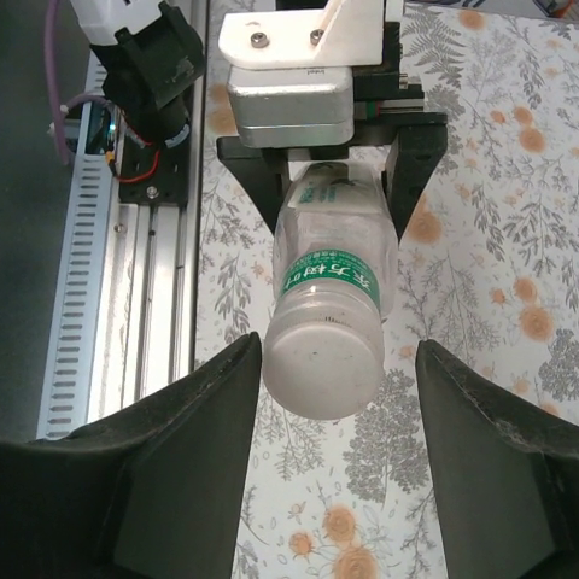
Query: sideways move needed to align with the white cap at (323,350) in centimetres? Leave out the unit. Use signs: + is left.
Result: 0.5
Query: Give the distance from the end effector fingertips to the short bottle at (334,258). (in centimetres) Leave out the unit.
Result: 5.0
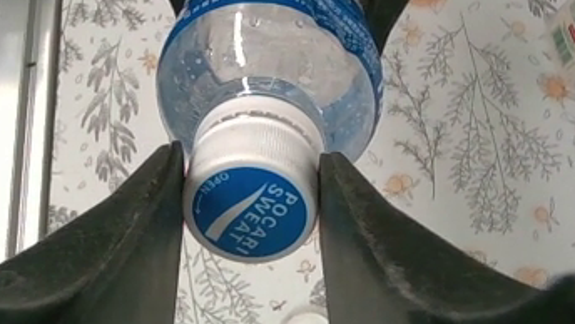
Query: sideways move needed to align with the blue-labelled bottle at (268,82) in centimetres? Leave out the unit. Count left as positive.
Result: -0.4
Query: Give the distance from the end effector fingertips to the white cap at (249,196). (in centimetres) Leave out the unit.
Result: 1.3
